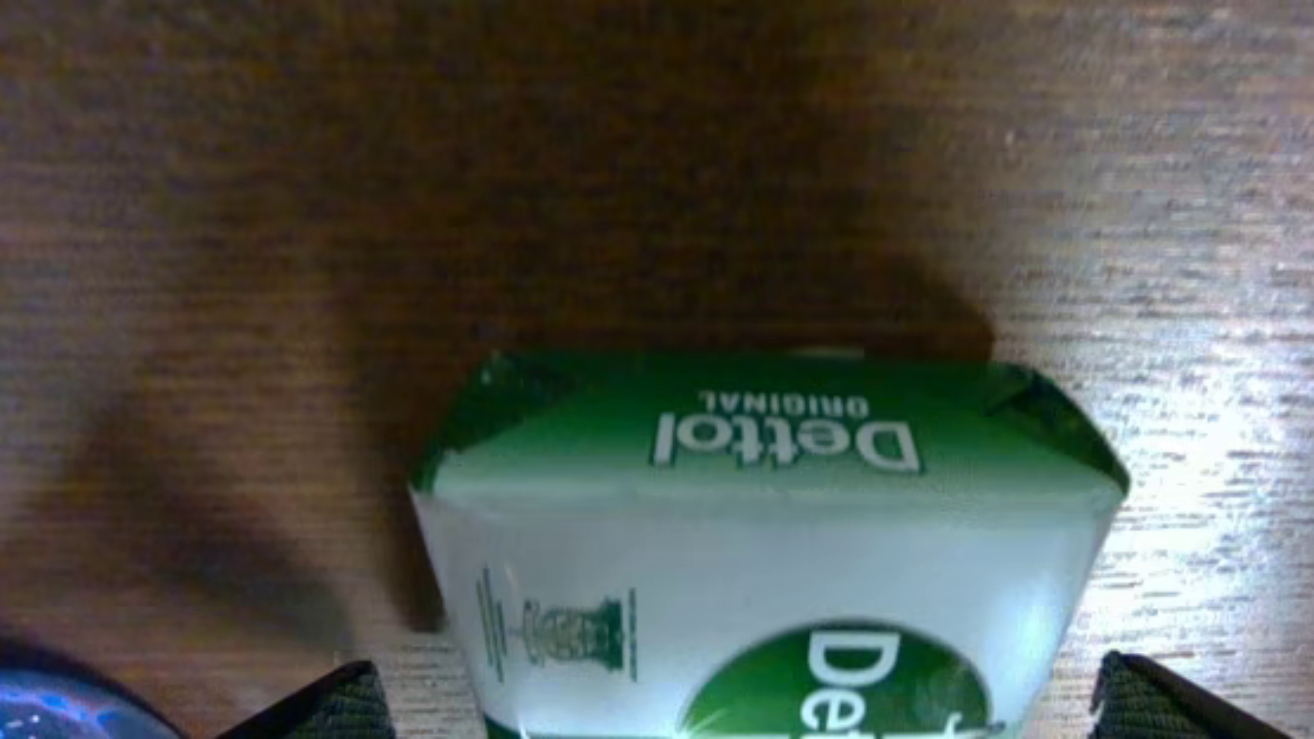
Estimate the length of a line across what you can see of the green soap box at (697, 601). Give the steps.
Real size ≈ 5.2 cm
Edges: (443, 601), (1078, 601)
Apparent size = 1078 − 443 = 635 px
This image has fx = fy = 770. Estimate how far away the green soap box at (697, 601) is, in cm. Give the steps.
Depth = focal length × real size ÷ apparent size = 770 × 5.2 ÷ 635 = 6.3 cm
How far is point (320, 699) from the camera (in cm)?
8.1
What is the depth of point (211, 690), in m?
0.106
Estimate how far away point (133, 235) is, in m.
0.071
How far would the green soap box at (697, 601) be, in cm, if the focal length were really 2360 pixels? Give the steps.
Depth = focal length × real size ÷ apparent size = 2360 × 5.2 ÷ 635 = 19.3 cm
